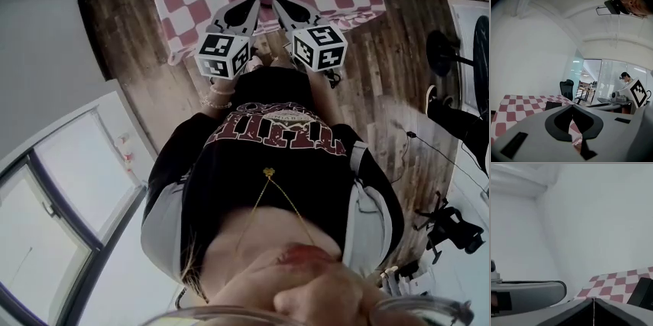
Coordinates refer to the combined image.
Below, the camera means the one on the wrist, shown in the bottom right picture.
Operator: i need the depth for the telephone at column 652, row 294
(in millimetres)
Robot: 212
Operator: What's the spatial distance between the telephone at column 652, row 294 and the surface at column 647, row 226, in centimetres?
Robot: 95.8
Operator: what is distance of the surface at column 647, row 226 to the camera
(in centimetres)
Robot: 88.9
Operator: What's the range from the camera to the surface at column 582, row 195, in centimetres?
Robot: 122.8
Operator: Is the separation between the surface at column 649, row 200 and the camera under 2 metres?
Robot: yes
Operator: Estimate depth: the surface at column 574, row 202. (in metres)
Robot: 1.304
